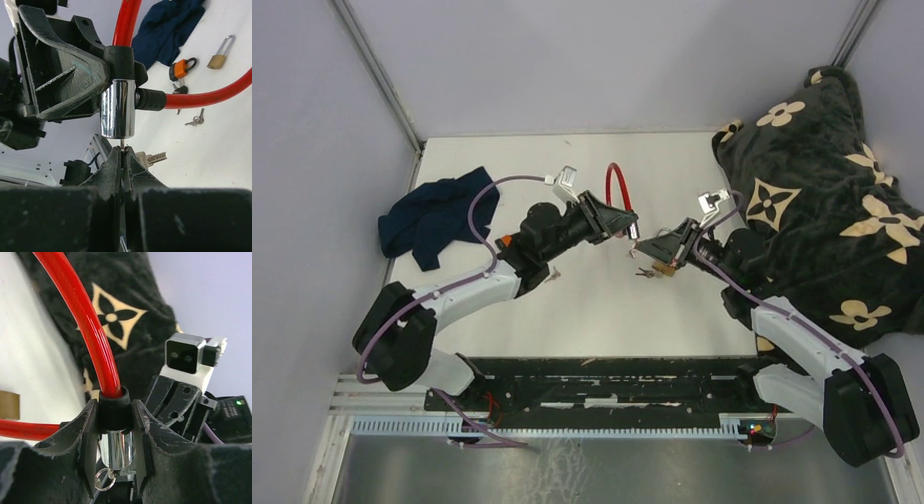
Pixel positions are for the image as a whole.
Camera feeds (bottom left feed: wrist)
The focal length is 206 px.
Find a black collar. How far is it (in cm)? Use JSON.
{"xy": [115, 407], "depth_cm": 12.2}
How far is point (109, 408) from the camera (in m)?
0.123
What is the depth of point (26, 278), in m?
0.477
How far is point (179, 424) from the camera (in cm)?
21.9
